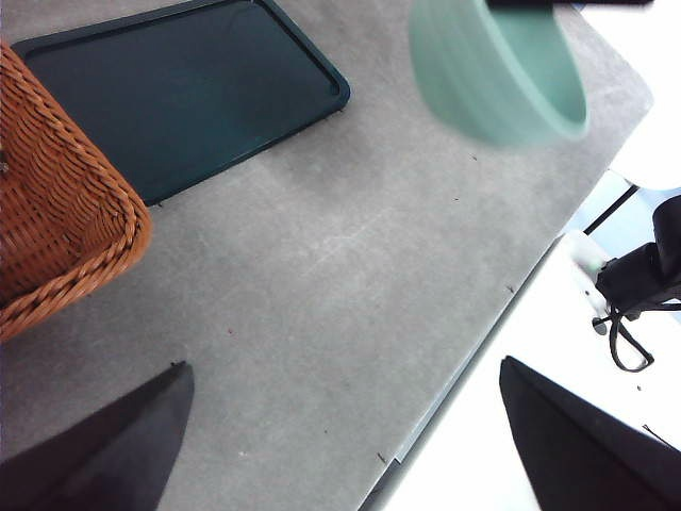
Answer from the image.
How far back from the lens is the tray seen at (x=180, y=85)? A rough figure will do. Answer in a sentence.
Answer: From the viewpoint of this photo, the tray seen at (x=180, y=85) is 418 millimetres away.
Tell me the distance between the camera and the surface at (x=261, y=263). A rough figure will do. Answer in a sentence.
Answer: The distance from the camera to the surface at (x=261, y=263) is 378 millimetres.
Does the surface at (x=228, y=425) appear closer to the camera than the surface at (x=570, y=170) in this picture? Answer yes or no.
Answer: Yes.
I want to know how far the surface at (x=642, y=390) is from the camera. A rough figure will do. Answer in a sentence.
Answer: The range from the camera to the surface at (x=642, y=390) is 493 millimetres.
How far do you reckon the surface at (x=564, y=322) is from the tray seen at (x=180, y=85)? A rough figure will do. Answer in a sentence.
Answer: The distance from the surface at (x=564, y=322) to the tray seen at (x=180, y=85) is 427 millimetres.
